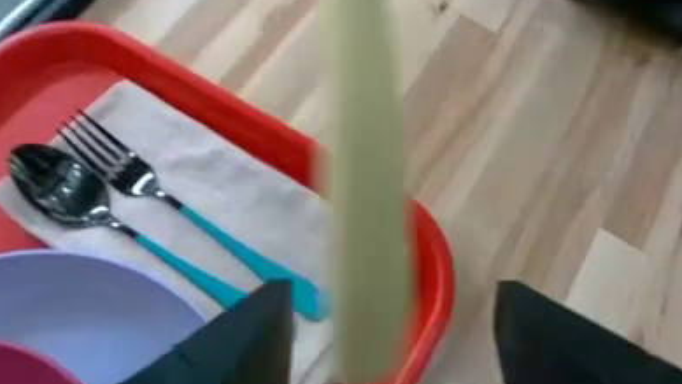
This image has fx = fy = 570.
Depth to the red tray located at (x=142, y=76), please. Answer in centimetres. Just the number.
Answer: 40.7
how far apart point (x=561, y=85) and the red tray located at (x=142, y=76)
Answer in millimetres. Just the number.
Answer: 311
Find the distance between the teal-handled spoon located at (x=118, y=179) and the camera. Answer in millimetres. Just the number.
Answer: 371
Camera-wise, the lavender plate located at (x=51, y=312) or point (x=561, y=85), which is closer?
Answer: lavender plate located at (x=51, y=312)
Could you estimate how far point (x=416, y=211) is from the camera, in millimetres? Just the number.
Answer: 357
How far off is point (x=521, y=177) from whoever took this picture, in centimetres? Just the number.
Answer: 39.9
